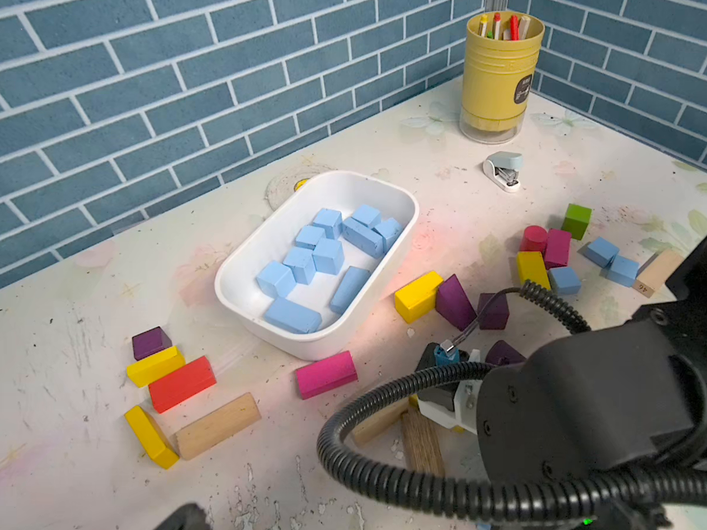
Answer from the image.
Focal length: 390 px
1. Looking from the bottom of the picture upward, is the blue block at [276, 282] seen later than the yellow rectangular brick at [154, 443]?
yes
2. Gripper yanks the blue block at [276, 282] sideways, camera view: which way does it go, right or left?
right
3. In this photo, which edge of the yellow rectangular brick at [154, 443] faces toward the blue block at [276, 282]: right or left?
right
